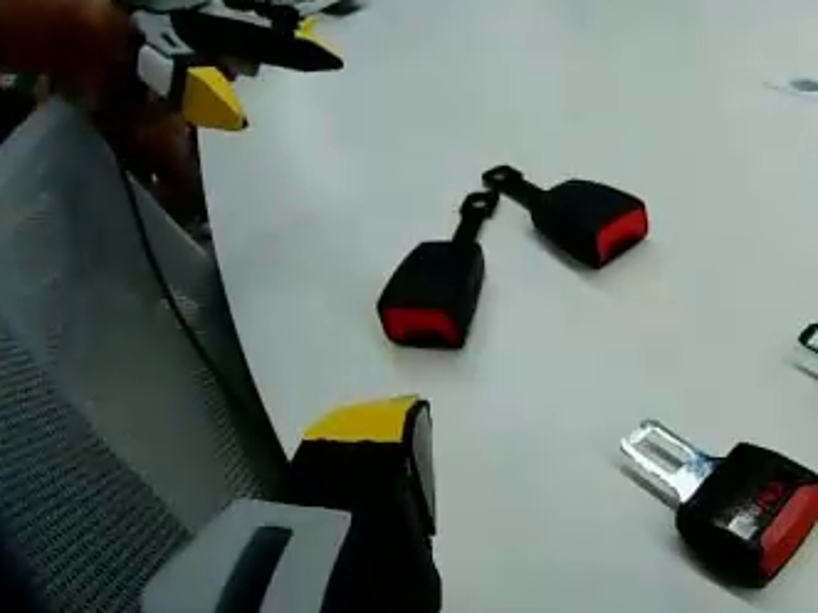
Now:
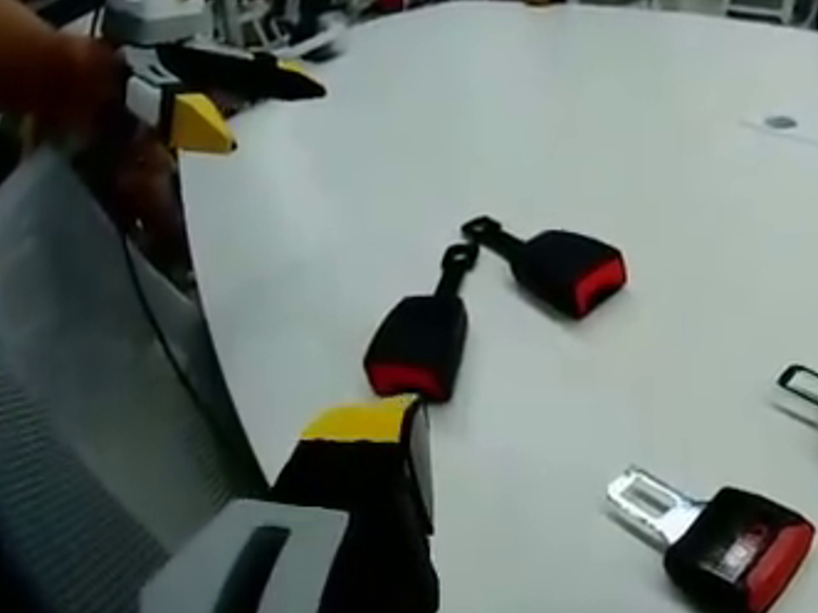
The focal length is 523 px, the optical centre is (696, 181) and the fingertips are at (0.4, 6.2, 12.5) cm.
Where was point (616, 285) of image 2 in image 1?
[638, 236]
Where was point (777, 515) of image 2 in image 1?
[793, 474]
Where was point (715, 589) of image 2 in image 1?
[728, 548]
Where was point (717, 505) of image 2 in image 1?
[732, 461]
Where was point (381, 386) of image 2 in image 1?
[394, 332]
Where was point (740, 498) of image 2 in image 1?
[755, 454]
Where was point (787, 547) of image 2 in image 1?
[801, 507]
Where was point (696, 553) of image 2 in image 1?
[709, 510]
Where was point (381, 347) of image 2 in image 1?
[395, 291]
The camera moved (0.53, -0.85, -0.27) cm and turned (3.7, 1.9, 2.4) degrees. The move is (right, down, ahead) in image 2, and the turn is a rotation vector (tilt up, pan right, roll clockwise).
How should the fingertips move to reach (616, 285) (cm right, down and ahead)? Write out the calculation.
In image 1: (638, 236)
Lens distortion: too large to triangulate
Estimated depth ≈ 33.8 cm
Right of the camera ≈ -5.3 cm
Down from the camera ≈ 6.9 cm
Offset = (right, down, depth) - fingertips = (-5.3, 6.9, 33.8) - (0.4, 6.2, 12.5) = (-5.7, 0.7, 21.3) cm
If I closed now, would that point be between the fingertips? no
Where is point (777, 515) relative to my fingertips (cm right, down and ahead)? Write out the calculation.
In image 1: (793, 474)
Lens distortion: too large to triangulate
Estimated depth ≈ 17.3 cm
Right of the camera ≈ 3.2 cm
Down from the camera ≈ 13.1 cm
Offset = (right, down, depth) - fingertips = (3.2, 13.1, 17.3) - (0.4, 6.2, 12.5) = (2.8, 6.9, 4.8) cm
If I closed now, would that point be between the fingertips? no
